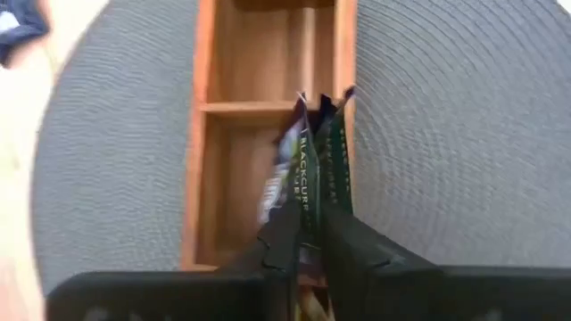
Work out whether the point at [260, 55] or the point at [464, 223] is the more distant one. The point at [260, 55] is the more distant one.
Work out whether the point at [135, 57] or the point at [507, 227] is the more distant one. The point at [135, 57] is the more distant one.
Work out whether the point at [79, 137] or the point at [429, 58] is the more distant one. The point at [79, 137] is the more distant one.
